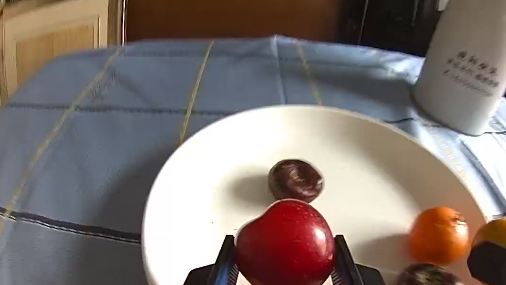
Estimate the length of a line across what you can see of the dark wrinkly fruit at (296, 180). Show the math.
Actual size ≈ 4.3 cm
Edges: (267, 177), (324, 183)
Apparent size = √((324 − 267)² + (183 − 177)²) = 57 px
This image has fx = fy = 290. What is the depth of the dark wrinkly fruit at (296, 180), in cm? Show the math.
Depth = focal length × actual size ÷ apparent size = 290 × 4.3 ÷ 57 = 21.9 cm
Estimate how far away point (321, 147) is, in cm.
27.4
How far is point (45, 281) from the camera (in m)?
0.146
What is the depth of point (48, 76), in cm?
33.5
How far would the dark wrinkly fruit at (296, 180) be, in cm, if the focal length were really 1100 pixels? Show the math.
Depth = focal length × actual size ÷ apparent size = 1100 × 4.3 ÷ 57 = 83.0 cm
